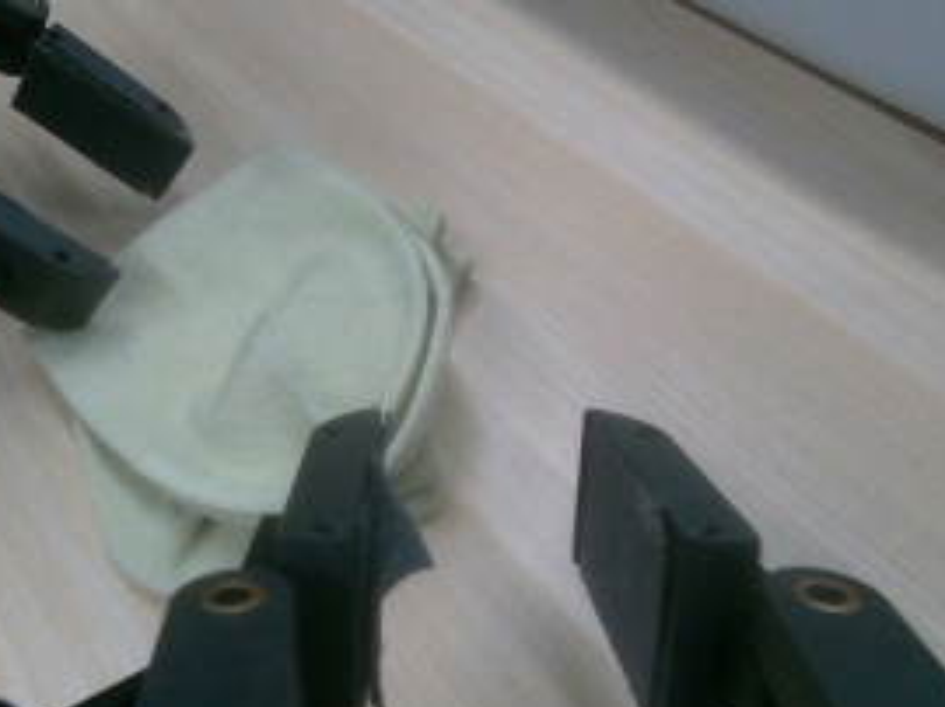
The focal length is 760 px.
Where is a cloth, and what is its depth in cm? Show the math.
Position in the image: (271, 323)
Edge pixels: (78, 430), (454, 295)
Apparent size = sqrt((454 - 78)**2 + (430 - 295)**2) = 400 px
True size ~ 8.5 cm
Distance from the camera = focal length * true size / apparent size = 760 * 8.5 / 400 = 16.1 cm
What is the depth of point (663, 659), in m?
0.074
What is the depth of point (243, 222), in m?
0.177
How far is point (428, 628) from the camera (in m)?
0.137
